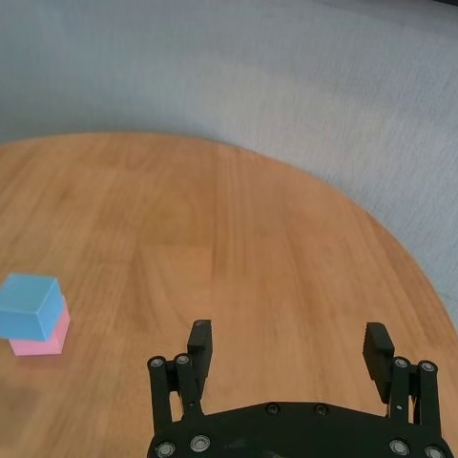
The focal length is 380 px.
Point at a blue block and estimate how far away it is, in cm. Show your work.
Location: (26, 309)
Edge pixels: (23, 339), (27, 275)
Size in pixels = sqrt((27 - 23)**2 + (339 - 275)**2) = 64 px
Physical size ~ 4.0 cm
Depth = focal length * physical size / size in pixels = 380 * 4.0 / 64 = 23.8 cm
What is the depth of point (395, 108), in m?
0.457
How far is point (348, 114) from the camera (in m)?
0.485
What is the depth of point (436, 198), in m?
0.493
